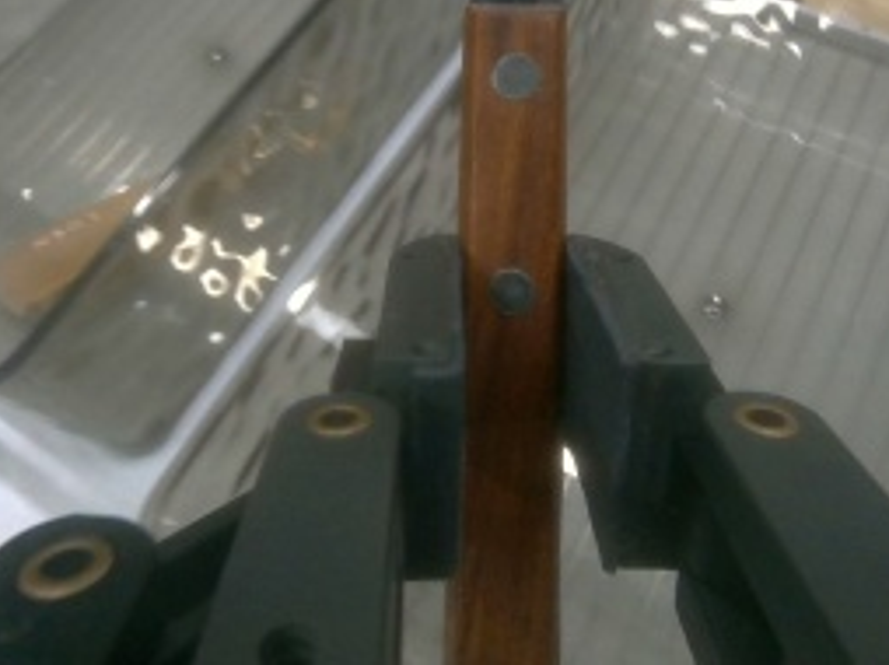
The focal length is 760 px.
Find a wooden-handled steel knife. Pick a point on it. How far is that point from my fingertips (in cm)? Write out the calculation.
Where the fingertips would meet: pixel (503, 289), depth ≈ 11.2 cm
Wooden-handled steel knife: pixel (509, 229), depth ≈ 8.7 cm
Forward = object depth - fingertip depth = 8.7 - 11.2 = -2.5 cm
Right of the fingertips ≈ -0.1 cm
Down from the fingertips ≈ -0.8 cm
Straight-line distance = √(forward² + right² + down²) = √((-2.5)² + (-0.1)² + (-0.8)²) = 2.6 cm
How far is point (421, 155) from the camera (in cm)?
17.2
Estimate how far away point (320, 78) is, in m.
0.203
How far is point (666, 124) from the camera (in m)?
0.258
